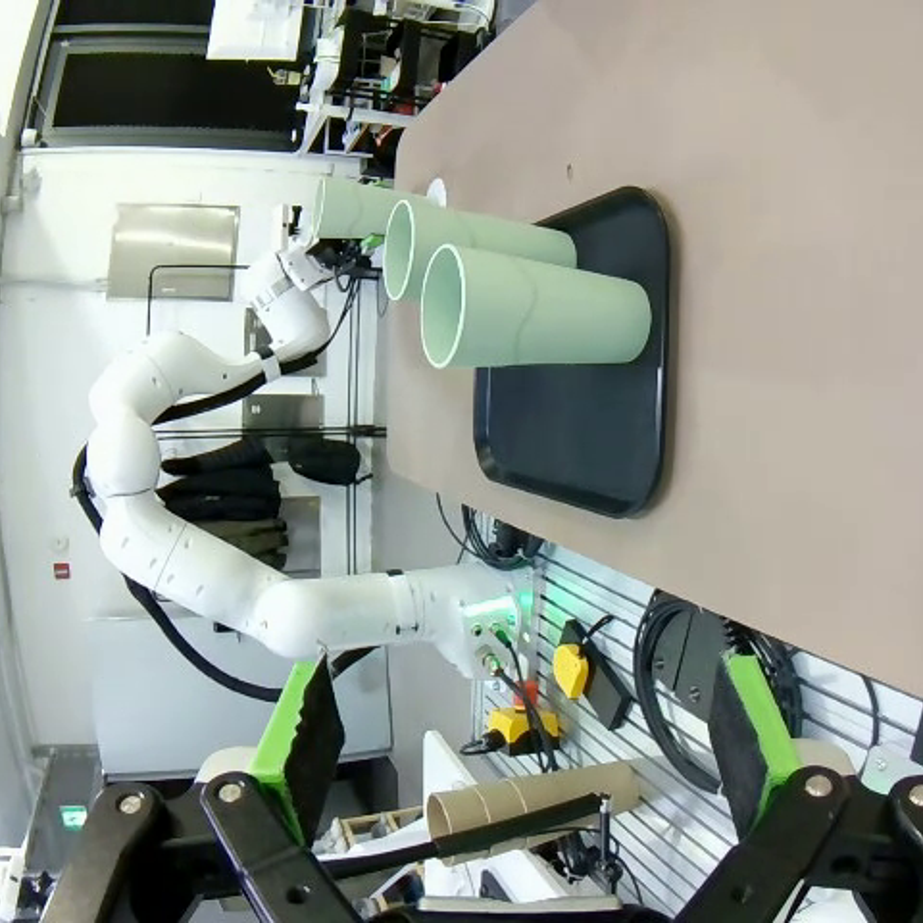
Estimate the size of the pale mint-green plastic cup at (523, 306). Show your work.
True size: about 17.1 cm
Endpoints: (422, 306), (648, 306)
Apparent size = 648 - 422 = 226 px
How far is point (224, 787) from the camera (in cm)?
9.8
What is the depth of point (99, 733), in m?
3.756
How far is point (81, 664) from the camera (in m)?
3.870
